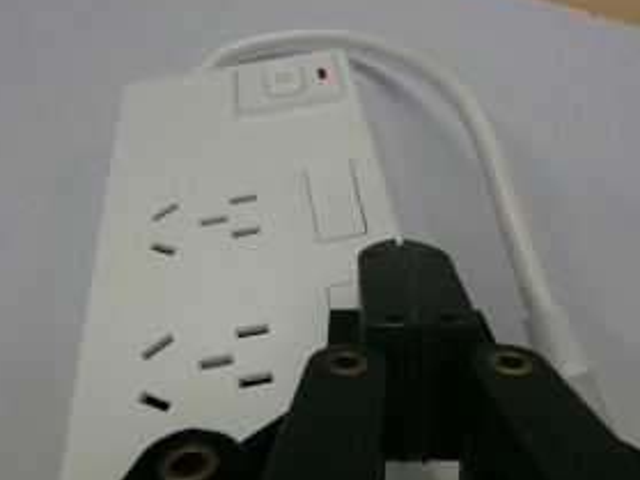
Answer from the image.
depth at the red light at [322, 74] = 0.179 metres.
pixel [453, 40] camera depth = 0.229 metres.
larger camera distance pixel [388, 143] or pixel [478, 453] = Pixel [388, 143].
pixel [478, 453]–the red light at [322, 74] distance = 0.144 metres.
